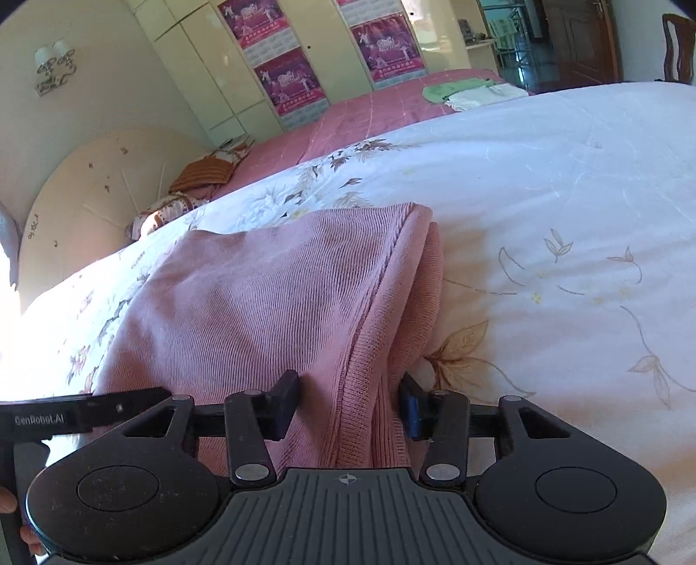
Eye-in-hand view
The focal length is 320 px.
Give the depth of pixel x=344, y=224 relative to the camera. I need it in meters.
0.19 meters
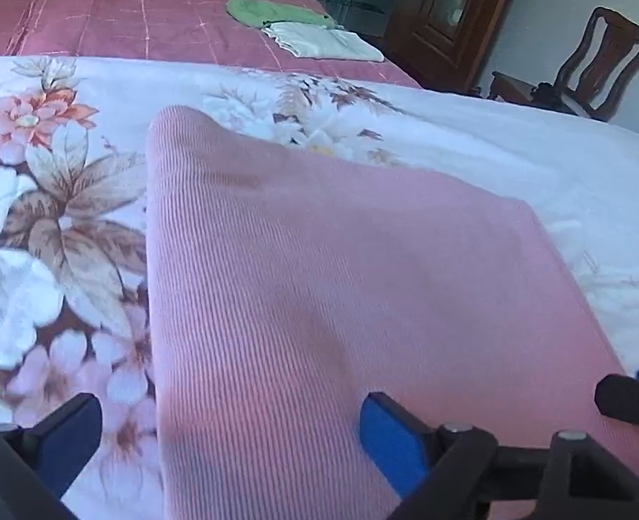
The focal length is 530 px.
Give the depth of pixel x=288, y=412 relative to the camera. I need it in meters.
0.16 meters
